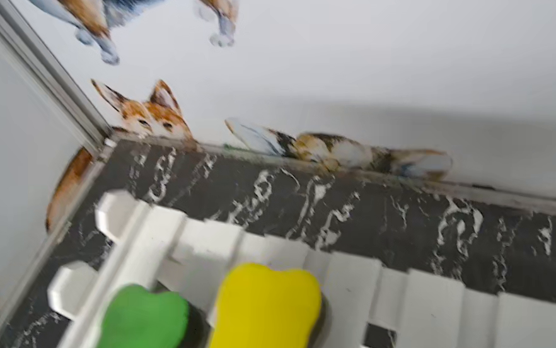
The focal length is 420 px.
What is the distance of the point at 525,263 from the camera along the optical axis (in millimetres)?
428

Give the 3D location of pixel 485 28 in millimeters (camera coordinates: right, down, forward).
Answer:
(170, -111, 356)

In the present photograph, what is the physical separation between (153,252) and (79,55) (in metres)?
0.491

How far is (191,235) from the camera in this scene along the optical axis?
20.4cm

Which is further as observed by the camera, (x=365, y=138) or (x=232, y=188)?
(x=232, y=188)

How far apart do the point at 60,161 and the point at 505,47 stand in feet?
2.163

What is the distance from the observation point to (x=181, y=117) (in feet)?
2.054

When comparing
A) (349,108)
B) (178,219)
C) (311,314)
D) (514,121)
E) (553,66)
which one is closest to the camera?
(311,314)

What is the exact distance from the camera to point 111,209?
20.3 centimetres

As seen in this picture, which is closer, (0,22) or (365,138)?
(365,138)

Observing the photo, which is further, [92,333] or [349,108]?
[349,108]

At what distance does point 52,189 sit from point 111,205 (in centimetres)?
57.5

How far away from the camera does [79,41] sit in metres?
0.571

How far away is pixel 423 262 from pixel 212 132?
0.341m

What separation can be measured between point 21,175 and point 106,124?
0.153 meters

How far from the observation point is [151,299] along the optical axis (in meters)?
0.164

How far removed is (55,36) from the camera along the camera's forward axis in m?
0.579

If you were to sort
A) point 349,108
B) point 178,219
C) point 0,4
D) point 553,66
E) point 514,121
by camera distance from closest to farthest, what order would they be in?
1. point 178,219
2. point 553,66
3. point 514,121
4. point 349,108
5. point 0,4

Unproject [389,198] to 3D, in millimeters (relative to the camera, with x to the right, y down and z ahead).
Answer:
(132, 28, 506)

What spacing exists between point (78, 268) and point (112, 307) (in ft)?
0.114

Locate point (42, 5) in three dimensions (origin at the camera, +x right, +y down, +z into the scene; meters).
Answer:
(-0.298, -0.197, 0.535)

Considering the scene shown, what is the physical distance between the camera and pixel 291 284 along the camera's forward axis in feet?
0.504

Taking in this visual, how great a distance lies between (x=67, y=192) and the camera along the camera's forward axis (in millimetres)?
713
